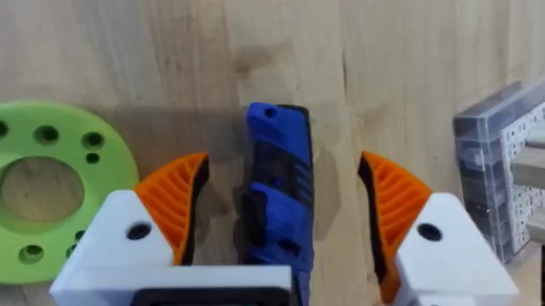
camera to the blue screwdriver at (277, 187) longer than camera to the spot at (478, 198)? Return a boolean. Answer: false
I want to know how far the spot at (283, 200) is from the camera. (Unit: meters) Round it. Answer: 0.19 m
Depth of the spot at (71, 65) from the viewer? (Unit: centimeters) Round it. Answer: 17 cm
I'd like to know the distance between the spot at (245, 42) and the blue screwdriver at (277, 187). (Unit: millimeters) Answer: 99 mm
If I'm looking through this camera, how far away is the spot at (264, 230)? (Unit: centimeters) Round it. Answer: 19 cm
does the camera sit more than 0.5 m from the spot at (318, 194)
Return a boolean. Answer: false
